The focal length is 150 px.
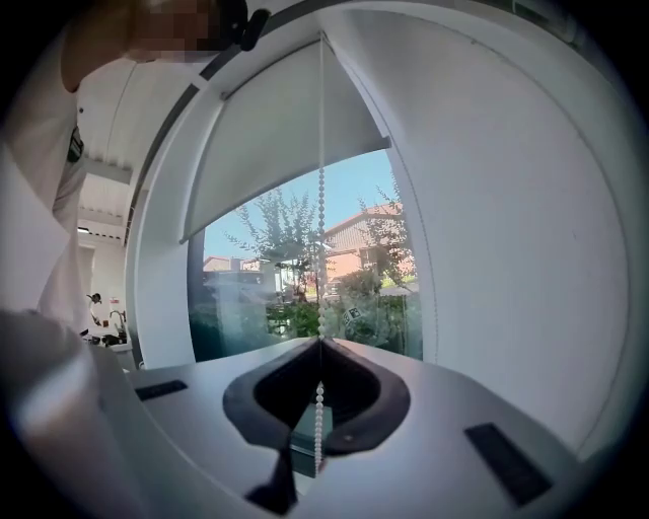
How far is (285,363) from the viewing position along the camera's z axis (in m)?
0.068

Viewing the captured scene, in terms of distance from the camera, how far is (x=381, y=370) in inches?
2.44

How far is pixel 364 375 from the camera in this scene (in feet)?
0.213

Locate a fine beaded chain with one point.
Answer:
(321, 203)
